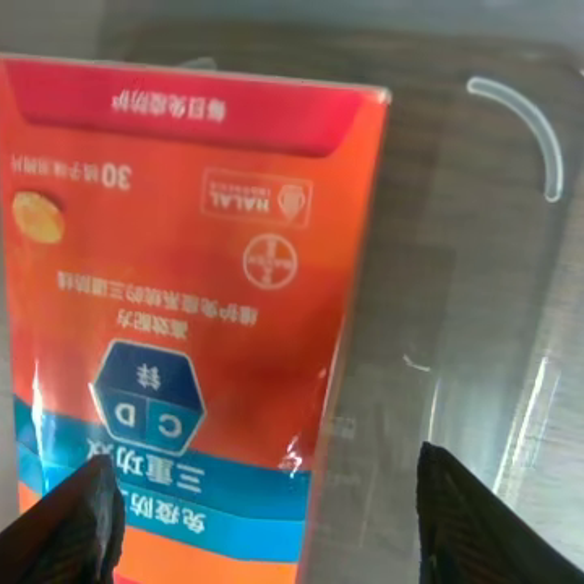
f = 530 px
In the gripper frame, the vertical correction needed to align with the orange box at [187, 176] is 5.1 cm up.
In the left-right direction, the orange box at [187, 176] is displaced from the claw by 1.0 cm left.
